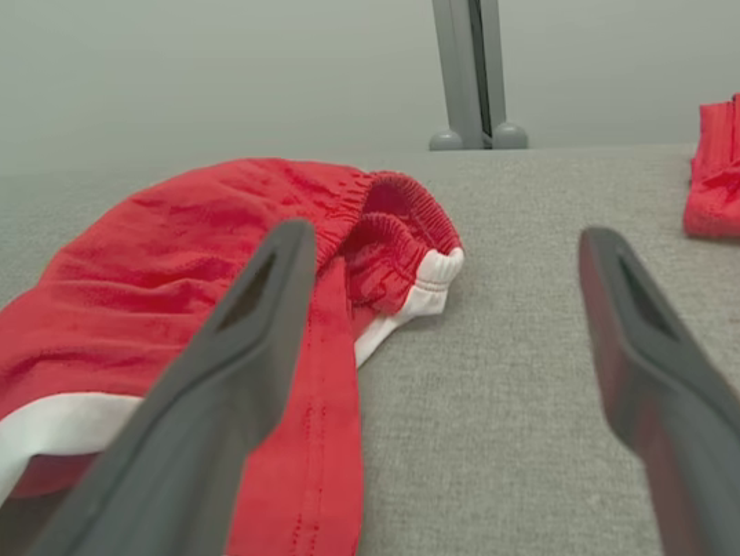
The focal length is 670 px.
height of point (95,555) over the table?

Relative to the table, the height of point (95,555) is 146 mm.

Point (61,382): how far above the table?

Point (61,382) is 67 mm above the table.

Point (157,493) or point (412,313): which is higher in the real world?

The one that's higher is point (157,493).

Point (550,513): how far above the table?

Point (550,513) is 0 mm above the table.

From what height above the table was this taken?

The camera is 198 mm above the table.

